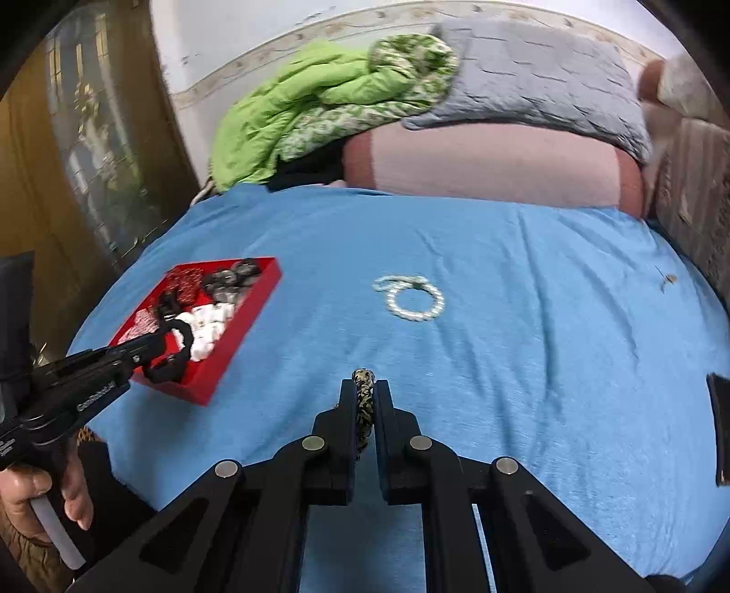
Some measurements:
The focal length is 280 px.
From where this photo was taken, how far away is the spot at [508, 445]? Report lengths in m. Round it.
0.19 meters
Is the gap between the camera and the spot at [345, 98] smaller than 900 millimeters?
yes
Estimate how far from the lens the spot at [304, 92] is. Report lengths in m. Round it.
0.58 meters
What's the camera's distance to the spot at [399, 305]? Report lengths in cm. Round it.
33 centimeters
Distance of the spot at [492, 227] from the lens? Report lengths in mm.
436 millimeters
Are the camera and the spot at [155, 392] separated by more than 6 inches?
yes
